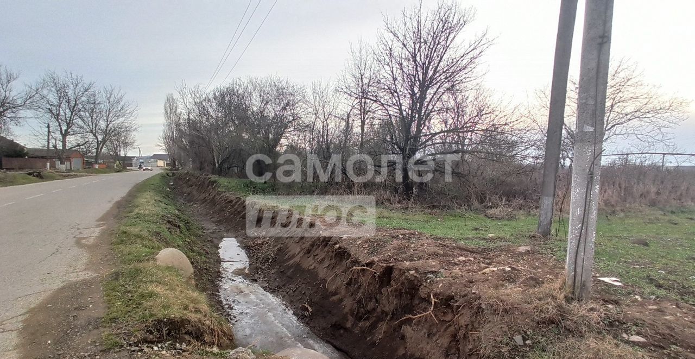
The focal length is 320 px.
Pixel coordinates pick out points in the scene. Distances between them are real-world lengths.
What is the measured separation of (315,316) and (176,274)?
2.66m

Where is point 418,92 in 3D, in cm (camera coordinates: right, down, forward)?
(306, -375, 1362)

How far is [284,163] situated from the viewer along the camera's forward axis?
18359 millimetres

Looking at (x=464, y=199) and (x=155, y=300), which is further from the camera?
(x=464, y=199)

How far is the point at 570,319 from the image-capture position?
3.18 meters

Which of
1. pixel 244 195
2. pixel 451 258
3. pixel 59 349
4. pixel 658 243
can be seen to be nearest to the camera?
pixel 59 349

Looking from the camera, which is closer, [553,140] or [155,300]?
[155,300]

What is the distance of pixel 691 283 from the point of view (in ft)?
13.3

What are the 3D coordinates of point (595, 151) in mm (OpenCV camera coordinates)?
(2467, -281, 3145)

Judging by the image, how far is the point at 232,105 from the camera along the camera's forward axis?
23.4 metres

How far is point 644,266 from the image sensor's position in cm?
480

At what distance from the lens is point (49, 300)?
4176mm

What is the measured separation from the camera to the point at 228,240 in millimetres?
11359

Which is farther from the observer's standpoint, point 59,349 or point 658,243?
point 658,243

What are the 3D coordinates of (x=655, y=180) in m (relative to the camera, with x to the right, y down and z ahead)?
(15.15, 0.05, 15.54)

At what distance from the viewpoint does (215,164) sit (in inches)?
1029

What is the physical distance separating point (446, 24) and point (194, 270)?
508 inches

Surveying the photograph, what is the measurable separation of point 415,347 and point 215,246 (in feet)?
26.9

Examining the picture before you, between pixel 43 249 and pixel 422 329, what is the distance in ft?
23.8

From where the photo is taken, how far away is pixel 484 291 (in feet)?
13.1

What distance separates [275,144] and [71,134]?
4072 centimetres

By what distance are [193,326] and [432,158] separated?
11597 millimetres

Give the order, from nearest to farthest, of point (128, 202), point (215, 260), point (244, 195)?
point (215, 260) < point (128, 202) < point (244, 195)
